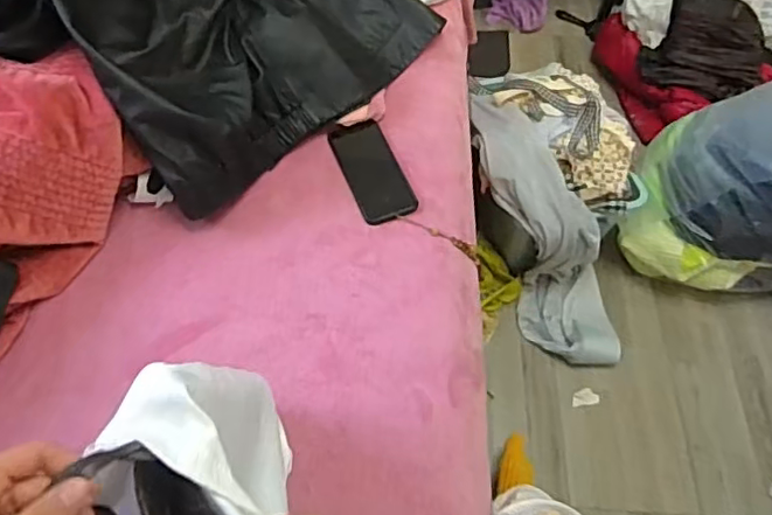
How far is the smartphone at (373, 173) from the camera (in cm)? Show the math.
Edges: (351, 125), (395, 220)
Actual size parallel to the image plane ≈ 14.9 cm
Size in pixels = √((395 − 351)² + (220 − 125)²) = 105 px
Focal length ≈ 670 px
Distance = focal length × actual size / size in pixels = 670 × 14.9 / 105 = 95.1 cm
